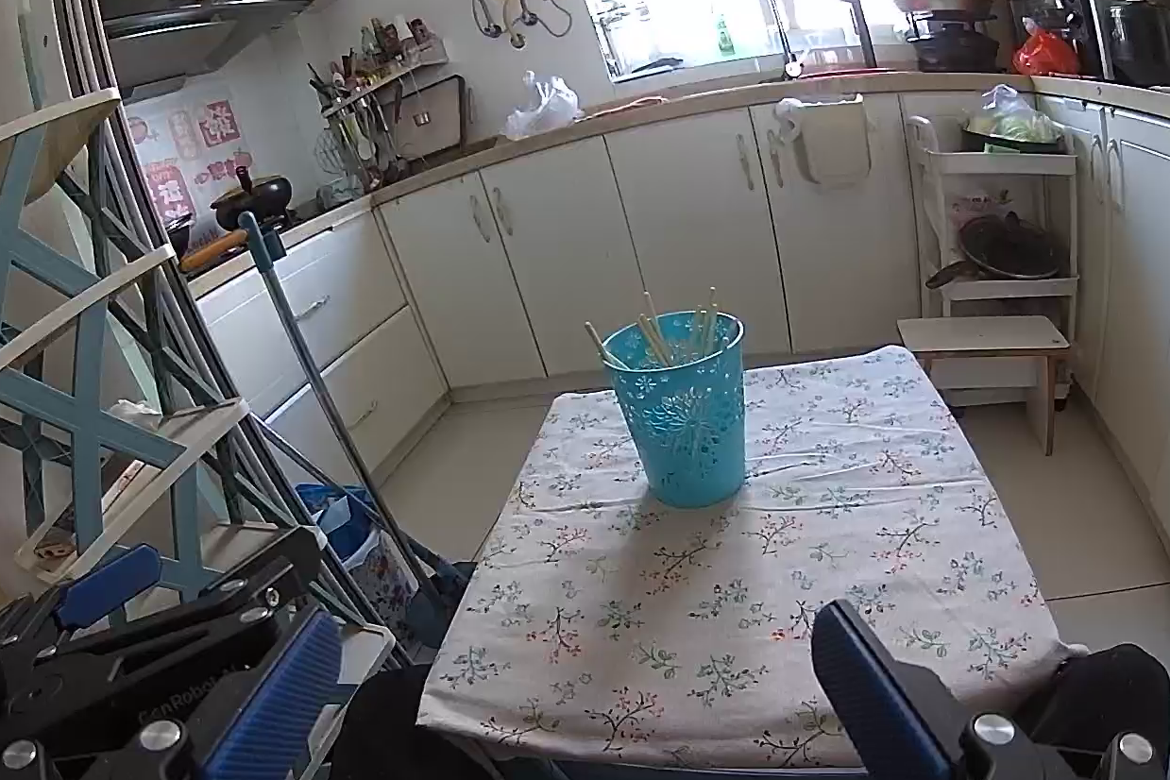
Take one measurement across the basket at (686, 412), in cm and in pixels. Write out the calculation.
True size ≈ 11.1 cm
Edge pixels: (623, 414), (743, 409)
Size in pixels = √((743 − 623)² + (414 − 409)²) = 120 px
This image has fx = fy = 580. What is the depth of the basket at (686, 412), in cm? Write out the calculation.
Distance from the camera = focal length × true size ÷ size in pixels = 580 × 11.1 ÷ 120 = 53.6 cm
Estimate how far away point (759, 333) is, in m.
1.513
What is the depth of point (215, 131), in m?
1.541
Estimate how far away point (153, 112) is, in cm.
128.7
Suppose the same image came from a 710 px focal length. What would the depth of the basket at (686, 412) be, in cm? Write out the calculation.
Distance from the camera = focal length × true size ÷ size in pixels = 710 × 11.1 ÷ 120 = 65.7 cm
